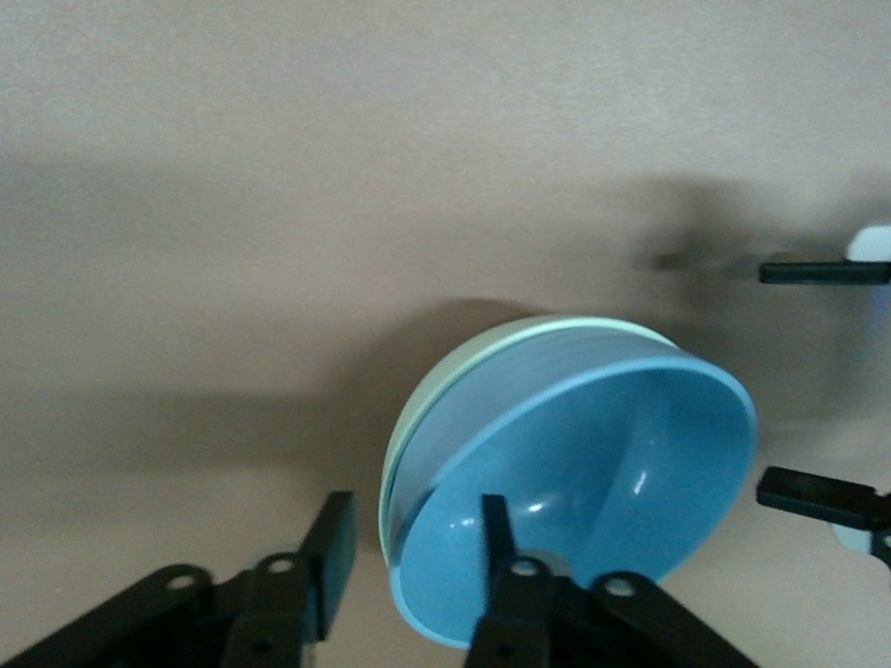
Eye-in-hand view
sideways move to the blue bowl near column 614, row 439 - right: 8.0 centimeters
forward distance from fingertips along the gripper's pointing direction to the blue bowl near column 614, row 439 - 6.5 centimeters
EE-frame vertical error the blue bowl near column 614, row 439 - up: 1.5 centimeters
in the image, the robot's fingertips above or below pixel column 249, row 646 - above
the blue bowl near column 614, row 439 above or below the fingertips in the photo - above
